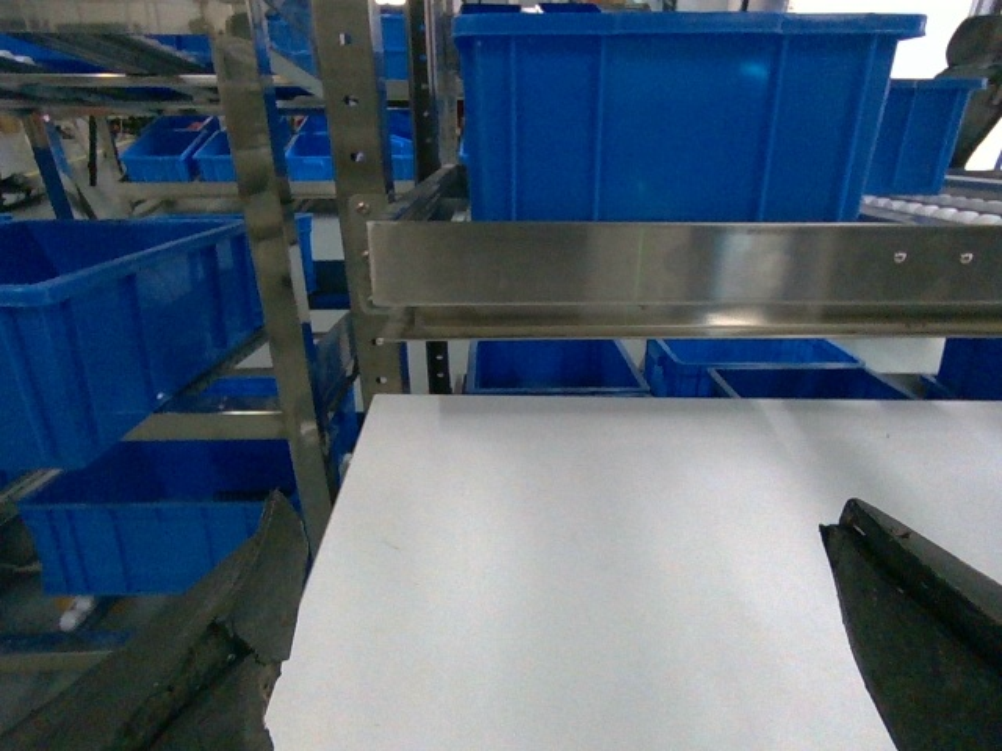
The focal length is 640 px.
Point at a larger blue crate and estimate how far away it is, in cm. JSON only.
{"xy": [606, 116], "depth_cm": 48.6}
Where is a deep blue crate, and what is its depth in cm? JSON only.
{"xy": [561, 366], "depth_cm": 162.9}
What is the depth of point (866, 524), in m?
0.093
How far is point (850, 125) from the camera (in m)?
0.494
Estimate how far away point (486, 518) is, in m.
0.477
